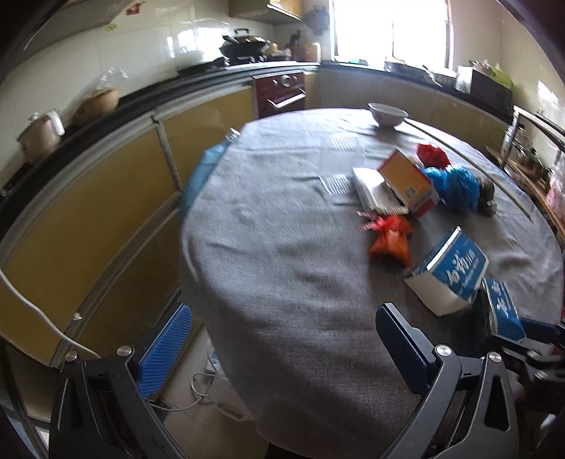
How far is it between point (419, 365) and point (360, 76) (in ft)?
5.56

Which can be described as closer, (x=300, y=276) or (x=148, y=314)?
(x=300, y=276)

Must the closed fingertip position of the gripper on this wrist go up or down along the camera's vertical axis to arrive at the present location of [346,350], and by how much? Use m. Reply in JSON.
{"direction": "down", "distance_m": 0.052}

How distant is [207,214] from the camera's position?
276mm

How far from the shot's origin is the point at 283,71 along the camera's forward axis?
0.76m

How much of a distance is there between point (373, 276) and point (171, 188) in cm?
47.7

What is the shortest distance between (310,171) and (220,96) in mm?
412

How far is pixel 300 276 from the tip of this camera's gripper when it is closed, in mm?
79

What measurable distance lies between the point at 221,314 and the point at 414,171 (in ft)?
0.90

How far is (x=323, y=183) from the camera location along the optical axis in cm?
31.5

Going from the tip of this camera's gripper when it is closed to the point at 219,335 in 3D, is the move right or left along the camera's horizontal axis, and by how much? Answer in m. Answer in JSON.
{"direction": "left", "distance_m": 0.063}

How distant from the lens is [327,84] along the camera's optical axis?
49.41 inches

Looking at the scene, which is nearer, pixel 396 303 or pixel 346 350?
pixel 346 350

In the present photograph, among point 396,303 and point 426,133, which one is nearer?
point 396,303

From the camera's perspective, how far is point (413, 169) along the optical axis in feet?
0.74

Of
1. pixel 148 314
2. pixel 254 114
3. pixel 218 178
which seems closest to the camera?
pixel 218 178

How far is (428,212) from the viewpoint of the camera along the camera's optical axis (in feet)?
0.86

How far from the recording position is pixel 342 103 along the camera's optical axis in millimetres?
1315

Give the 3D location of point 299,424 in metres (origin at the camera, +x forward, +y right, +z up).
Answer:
(0.143, 0.016, -0.163)

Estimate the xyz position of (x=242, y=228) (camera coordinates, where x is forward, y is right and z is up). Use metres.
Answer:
(0.258, -0.048, 0.017)

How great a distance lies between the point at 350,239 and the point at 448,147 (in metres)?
0.54

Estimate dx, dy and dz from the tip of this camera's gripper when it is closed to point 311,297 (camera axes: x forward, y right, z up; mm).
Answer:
(61, 27, -15)

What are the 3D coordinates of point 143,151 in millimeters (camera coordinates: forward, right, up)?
(359, -290, 191)

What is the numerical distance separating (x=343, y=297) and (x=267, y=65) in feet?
2.92

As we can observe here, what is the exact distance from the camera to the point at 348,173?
334 millimetres

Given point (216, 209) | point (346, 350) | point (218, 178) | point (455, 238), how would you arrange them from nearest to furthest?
point (346, 350) → point (455, 238) → point (216, 209) → point (218, 178)

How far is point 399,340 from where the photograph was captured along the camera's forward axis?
3.17 inches
